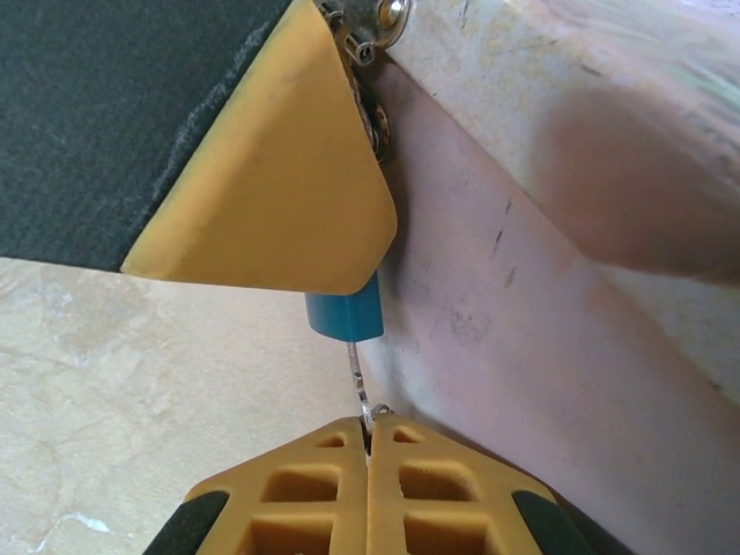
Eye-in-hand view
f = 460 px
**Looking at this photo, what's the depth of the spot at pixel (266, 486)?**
Around 2.7 inches.

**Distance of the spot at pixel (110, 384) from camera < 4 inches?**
No.

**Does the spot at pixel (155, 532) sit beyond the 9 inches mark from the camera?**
No.

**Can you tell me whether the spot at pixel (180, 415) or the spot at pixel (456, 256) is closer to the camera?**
The spot at pixel (456, 256).

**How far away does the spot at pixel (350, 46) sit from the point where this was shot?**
Around 2.9 inches.

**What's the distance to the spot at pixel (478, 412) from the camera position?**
Around 3.0 inches.

